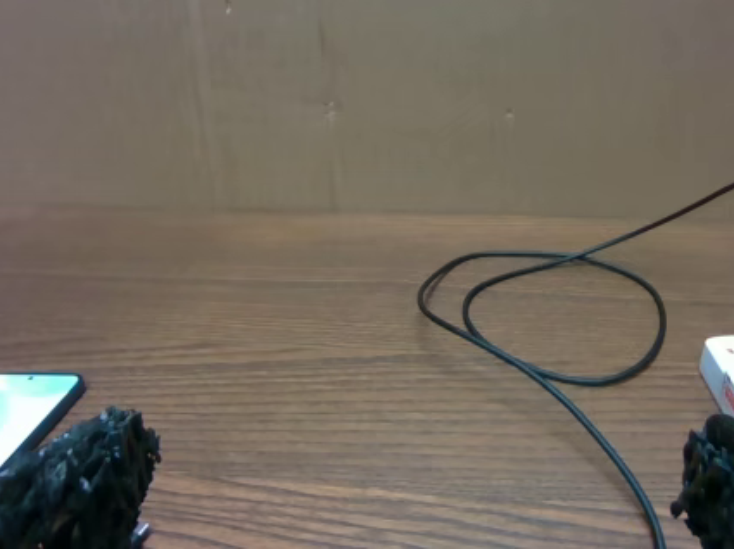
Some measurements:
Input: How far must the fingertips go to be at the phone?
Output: 379 millimeters.
